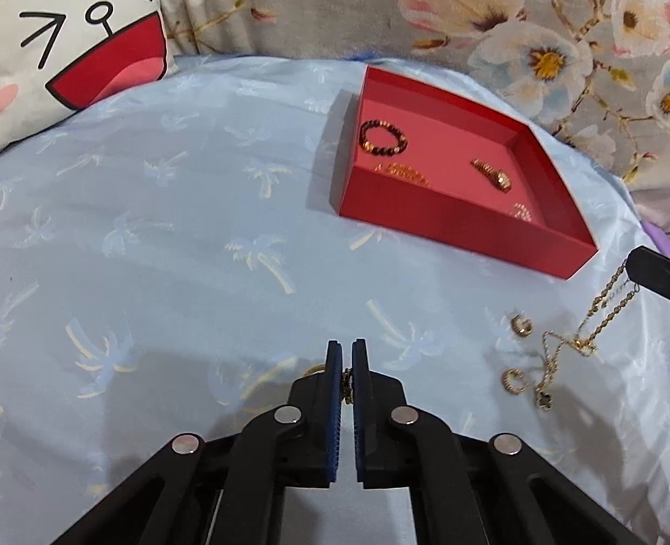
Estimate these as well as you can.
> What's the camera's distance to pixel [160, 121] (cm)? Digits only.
28.8
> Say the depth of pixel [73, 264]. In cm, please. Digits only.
16.0
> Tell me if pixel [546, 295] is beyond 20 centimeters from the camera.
Yes
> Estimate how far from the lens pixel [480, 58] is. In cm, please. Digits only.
40.8
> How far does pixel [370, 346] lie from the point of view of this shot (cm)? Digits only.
17.9
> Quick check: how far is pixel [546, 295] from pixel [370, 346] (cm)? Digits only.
18.1
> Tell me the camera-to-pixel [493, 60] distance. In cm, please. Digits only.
40.4
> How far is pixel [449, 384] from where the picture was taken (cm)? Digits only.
17.2
